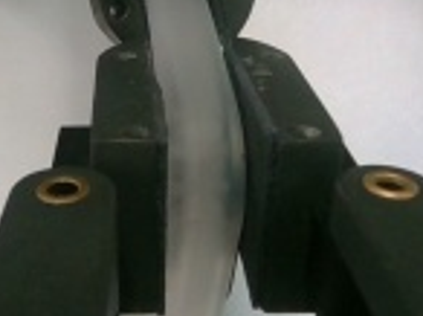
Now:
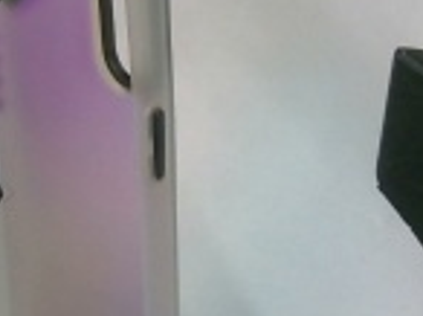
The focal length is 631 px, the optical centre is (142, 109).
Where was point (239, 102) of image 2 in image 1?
out of view
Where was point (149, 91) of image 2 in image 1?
moved
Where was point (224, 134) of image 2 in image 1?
out of view
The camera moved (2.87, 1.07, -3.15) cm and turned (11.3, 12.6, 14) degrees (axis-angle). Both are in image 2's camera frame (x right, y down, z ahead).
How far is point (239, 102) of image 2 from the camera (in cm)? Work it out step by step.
Match in image 1: out of view, so can't triangulate
Depth ≈ 29.8 cm
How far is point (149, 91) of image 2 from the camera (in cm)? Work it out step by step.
Match in image 1: it moved, so can't triangulate
Depth ≈ 12.3 cm
